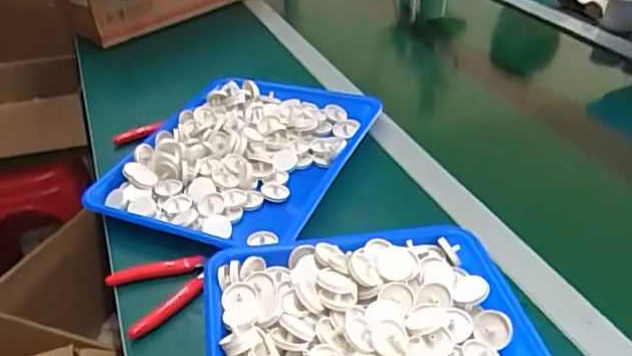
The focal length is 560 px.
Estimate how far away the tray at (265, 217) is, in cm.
69.4
